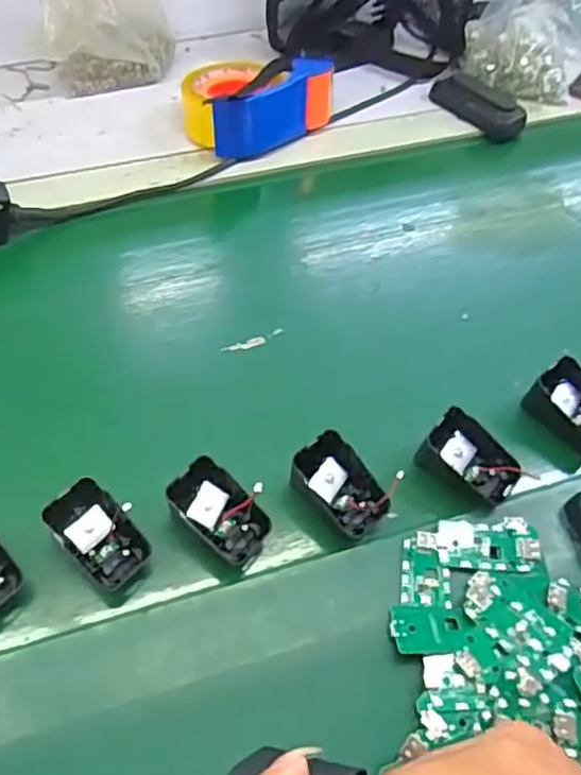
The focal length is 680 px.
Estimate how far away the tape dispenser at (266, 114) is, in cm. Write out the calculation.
Endpoints: (183, 115), (331, 102)
Actual span ~ 15.7 cm
Span in the image = sqrt((331 - 183)**2 + (115 - 102)**2) = 149 px
Depth = focal length * actual span / span in the image = 680 * 15.7 / 149 = 71.7 cm
